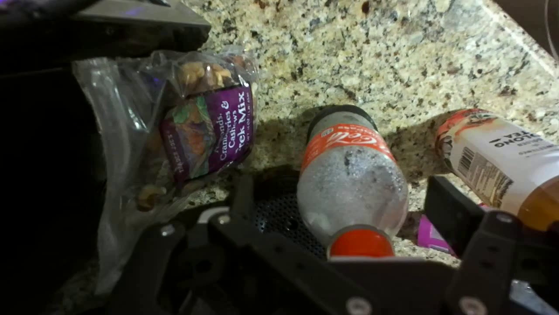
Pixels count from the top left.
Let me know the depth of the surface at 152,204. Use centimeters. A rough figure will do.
25 cm

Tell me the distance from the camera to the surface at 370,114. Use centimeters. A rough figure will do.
34 cm

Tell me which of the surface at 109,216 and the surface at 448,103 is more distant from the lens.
the surface at 448,103

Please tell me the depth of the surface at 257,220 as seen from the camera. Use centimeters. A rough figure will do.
36 cm

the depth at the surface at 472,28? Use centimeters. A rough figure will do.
30 cm

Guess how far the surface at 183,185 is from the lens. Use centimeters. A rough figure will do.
26 cm

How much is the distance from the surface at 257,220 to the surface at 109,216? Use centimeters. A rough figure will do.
19 cm

